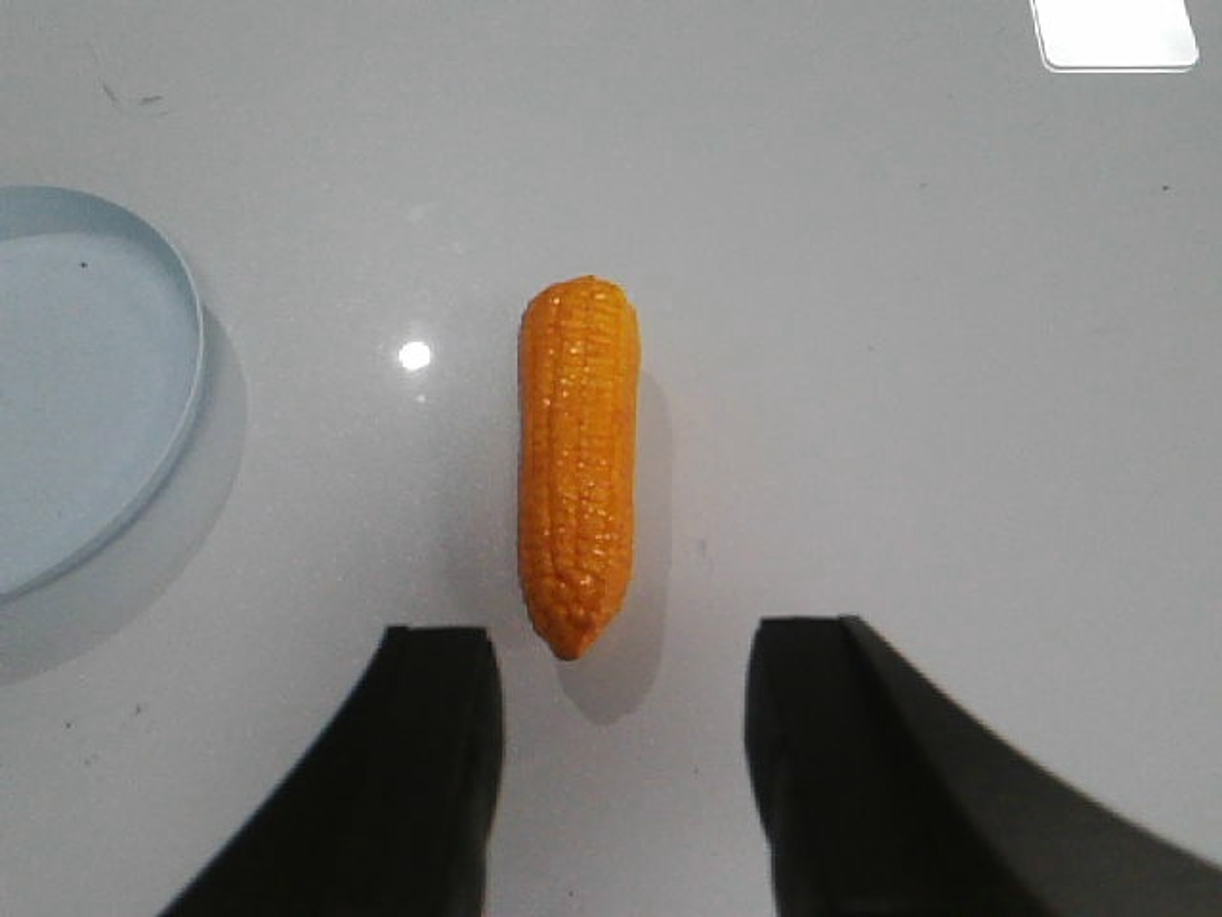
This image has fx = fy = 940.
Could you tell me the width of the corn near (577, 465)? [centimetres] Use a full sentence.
Side to side, the width of the corn near (577, 465) is about 4 centimeters.
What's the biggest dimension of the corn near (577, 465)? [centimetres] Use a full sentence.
The true length of the corn near (577, 465), not its pixel size, is 13 centimeters.
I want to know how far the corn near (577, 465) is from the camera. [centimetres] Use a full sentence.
Along the camera's viewing axis, the corn near (577, 465) is 31 centimeters out.
